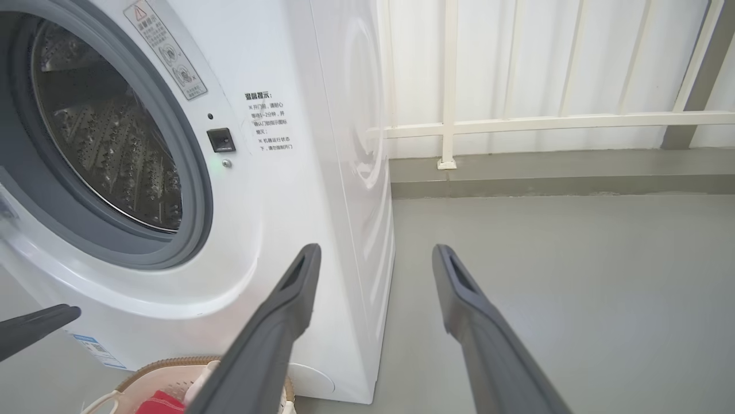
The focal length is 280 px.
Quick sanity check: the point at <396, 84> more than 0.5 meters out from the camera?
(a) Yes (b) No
a
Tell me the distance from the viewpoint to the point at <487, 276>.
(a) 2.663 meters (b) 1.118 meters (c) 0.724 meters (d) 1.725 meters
c
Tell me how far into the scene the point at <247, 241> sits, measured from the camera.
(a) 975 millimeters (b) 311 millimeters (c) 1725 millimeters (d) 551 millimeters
b
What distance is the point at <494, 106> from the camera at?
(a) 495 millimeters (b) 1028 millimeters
b
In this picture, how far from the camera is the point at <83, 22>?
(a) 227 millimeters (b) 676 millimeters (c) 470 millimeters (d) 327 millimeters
a
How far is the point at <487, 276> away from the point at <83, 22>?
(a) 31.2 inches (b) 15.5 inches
a
